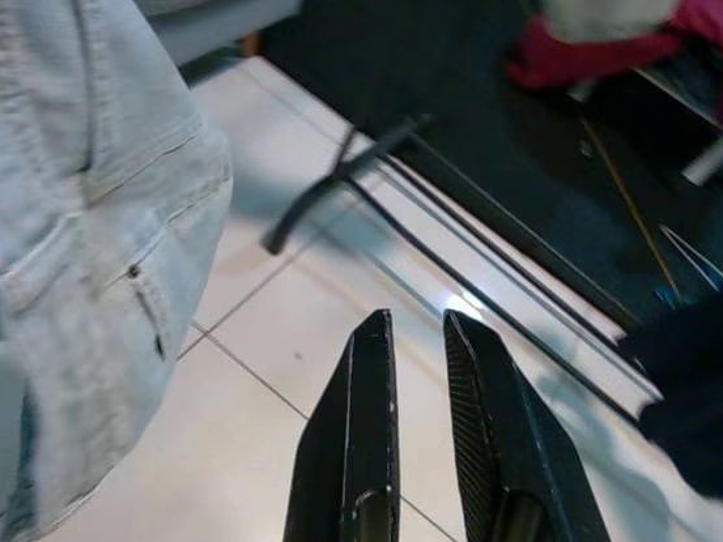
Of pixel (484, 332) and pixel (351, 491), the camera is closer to pixel (351, 491).
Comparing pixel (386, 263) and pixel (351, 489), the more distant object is pixel (386, 263).
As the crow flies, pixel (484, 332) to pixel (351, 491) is four centimetres.
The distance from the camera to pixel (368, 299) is ninety-seven centimetres.
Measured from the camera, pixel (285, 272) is ninety-four centimetres away.
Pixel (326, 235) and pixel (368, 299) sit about fifteen centimetres from each other.
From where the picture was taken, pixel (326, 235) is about one hundred one centimetres away.
